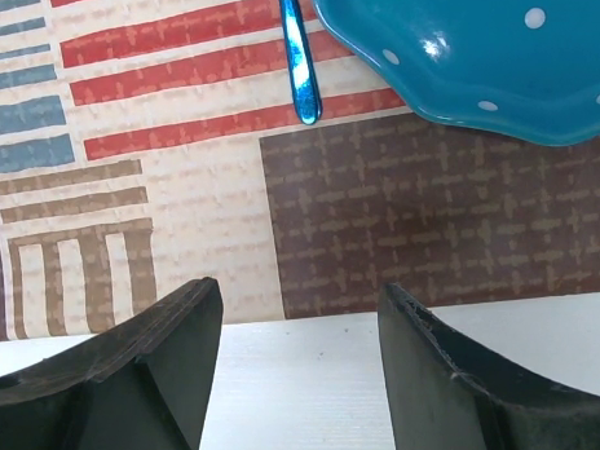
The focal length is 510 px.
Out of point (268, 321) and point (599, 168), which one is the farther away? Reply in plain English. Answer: The more distant is point (268, 321).
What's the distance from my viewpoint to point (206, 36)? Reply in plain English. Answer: Its depth is about 21.8 centimetres.
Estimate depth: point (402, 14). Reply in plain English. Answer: Approximately 19.8 centimetres.
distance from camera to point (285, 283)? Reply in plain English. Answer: 23.5 centimetres or so.
